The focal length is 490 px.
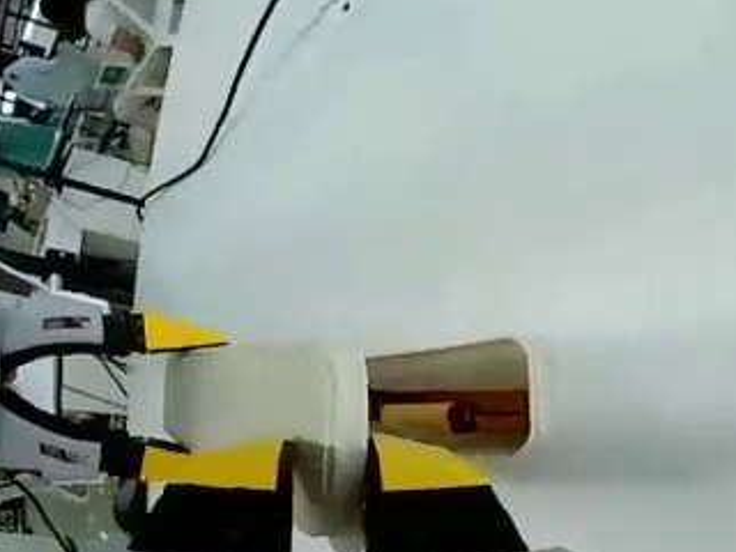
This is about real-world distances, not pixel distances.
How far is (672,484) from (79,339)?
0.909ft

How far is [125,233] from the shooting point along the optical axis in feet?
6.164

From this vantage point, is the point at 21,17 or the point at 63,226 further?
the point at 21,17

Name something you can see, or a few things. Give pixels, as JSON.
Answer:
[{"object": "case", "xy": [261, 394]}]

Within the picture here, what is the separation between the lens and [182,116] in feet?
2.115

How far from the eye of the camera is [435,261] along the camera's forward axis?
26.0 centimetres

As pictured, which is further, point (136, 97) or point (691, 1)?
point (136, 97)

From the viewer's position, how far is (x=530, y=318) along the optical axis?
0.697 feet

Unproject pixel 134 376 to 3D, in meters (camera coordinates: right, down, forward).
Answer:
(-0.314, 0.144, 0.602)

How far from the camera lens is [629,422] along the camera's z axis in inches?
6.64

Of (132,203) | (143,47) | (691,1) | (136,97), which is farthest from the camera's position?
(136,97)

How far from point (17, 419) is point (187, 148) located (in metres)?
0.480

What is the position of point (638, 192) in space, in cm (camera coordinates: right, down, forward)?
(11.5, -3.2, 18.1)

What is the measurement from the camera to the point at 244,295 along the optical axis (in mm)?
407

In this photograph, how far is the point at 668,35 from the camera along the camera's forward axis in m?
0.170

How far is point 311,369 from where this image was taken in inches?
4.96

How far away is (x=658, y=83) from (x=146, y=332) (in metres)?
0.278

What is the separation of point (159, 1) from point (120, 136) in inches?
44.23
